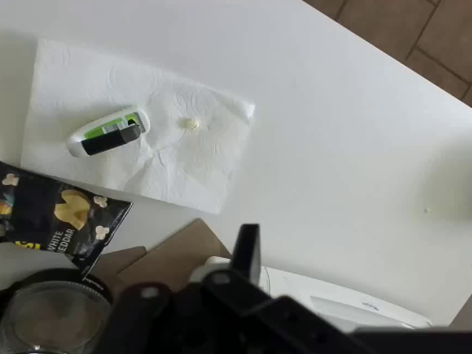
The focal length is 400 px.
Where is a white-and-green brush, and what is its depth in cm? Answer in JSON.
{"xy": [106, 132], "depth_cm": 50.6}
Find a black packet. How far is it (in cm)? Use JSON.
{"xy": [41, 214], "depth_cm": 52.9}
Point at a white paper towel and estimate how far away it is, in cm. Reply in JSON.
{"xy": [222, 159], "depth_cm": 60.9}
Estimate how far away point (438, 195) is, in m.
0.76
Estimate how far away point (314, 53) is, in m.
0.59
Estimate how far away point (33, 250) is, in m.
0.59
